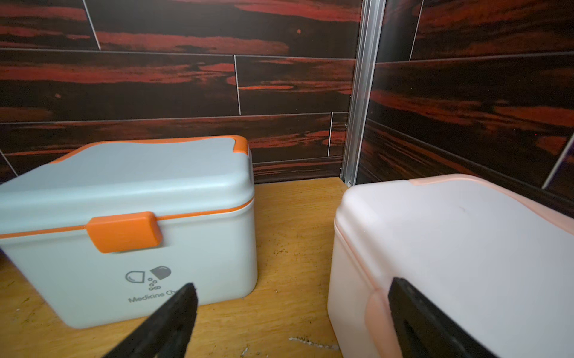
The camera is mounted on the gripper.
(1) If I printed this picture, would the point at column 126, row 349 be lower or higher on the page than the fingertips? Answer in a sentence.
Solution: In the picture, the point at column 126, row 349 appears lower than the fingertips.
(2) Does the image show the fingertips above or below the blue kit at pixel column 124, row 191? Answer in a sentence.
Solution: The fingertips appear below the blue kit at pixel column 124, row 191 in the image.
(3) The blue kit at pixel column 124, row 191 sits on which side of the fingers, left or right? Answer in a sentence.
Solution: To reach the blue kit at pixel column 124, row 191, the hand has to go left.
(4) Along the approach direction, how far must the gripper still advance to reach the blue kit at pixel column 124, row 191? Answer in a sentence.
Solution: The approach-axis offset between the TCP and the blue kit at pixel column 124, row 191 is 86 millimeters.
